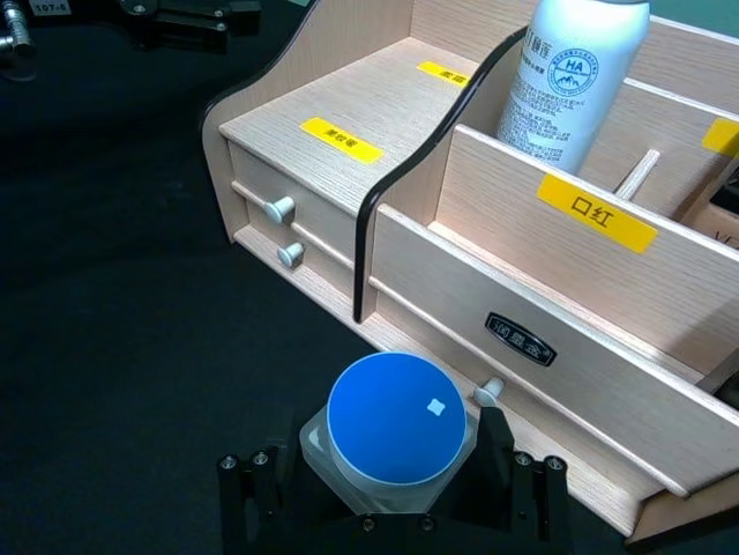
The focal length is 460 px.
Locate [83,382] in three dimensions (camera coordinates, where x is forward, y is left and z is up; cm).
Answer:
(23.5, 14.8, -5.5)

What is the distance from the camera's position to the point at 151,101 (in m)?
0.414

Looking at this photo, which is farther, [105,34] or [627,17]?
[105,34]

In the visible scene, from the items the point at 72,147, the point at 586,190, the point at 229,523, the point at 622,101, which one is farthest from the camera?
the point at 72,147

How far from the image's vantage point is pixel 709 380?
0.156m

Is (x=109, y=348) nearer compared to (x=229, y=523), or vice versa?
(x=229, y=523)

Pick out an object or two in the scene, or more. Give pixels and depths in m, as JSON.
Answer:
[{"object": "watermelon frost", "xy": [395, 420], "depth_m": 0.172}]

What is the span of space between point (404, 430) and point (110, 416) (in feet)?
0.500

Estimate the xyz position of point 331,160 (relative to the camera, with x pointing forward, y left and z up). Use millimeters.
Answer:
(229, 17, 59)

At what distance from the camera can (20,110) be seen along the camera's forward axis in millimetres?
396

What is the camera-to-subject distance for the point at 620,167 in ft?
0.762

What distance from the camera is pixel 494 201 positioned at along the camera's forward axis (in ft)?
0.732

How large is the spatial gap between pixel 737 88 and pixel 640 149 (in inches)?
2.34

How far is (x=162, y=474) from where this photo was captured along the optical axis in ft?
0.682

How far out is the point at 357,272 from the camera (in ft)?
0.741

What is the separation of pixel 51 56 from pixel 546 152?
508mm

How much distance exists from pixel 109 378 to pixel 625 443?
0.802 ft

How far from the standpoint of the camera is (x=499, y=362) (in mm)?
200
